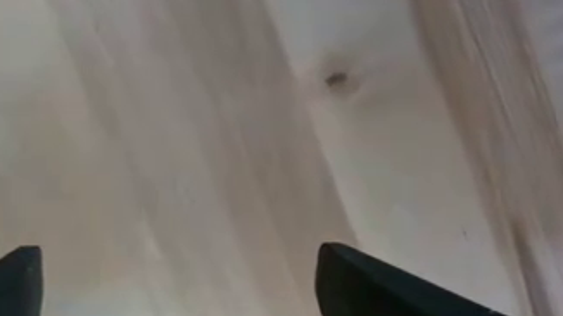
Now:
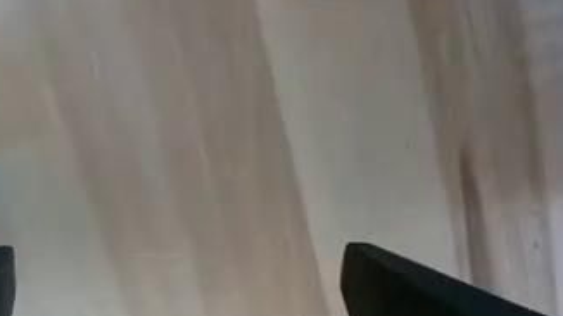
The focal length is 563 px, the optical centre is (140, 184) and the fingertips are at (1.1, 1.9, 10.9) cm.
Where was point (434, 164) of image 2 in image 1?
[490, 240]
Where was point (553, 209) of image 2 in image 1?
out of view
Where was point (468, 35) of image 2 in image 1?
[505, 127]
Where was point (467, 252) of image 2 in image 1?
[531, 315]
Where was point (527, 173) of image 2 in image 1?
out of view
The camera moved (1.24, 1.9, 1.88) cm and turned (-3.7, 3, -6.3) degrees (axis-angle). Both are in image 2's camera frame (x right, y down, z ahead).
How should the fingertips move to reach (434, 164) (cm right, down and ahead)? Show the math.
Match in image 1: (490, 240)
Lens distortion: small
Corrected for the turn = (490, 240) rotated by (3.7, -3, 6.3) degrees = (442, 237)
Parallax in y = 237 - 164 = 73 px
Pixels from centre = 237 - 184 = 53 px
Depth = (focal length · move down - pixels from centre · move ahead) / parallax = (563 · 1.9 - 53 · 1.88) / 73 = (1069.7 - 99.64) / 73 = 970.06 / 73 = 13.3 cm
Right of the camera = (x - centre x) · depth / focal length = (434 - 140) · 13.3 / 563 = 6.9 cm
Down from the camera = (y - centre y) · depth / focal length = (164 - 184) · 13.3 / 563 = -0.5 cm
From the fingertips = (right, down, depth) - fingertips = (6.9, -0.5, 13.3) - (1.1, 1.9, 10.9) = (5.8, -2.4, 2.4) cm
Is that point where the fingertips would close? no
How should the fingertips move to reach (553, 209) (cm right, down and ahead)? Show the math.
Match in image 1: out of view, so can't triangulate
Depth by eye ≈ 13.4 cm
Right of the camera ≈ 10.0 cm
Down from the camera ≈ 0.6 cm
From the fingertips = (right, down, depth) - fingertips = (10.0, 0.6, 13.4) - (1.1, 1.9, 10.9) = (8.9, -1.3, 2.5) cm
Is that point where the fingertips would close? no
